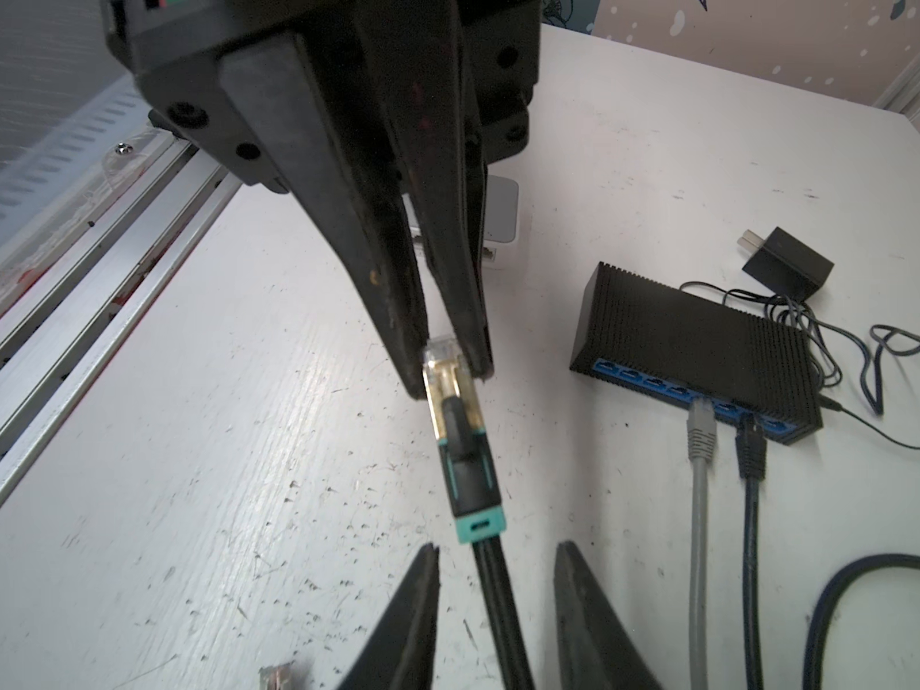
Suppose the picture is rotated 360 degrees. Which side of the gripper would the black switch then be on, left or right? right
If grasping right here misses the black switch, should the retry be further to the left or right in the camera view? right
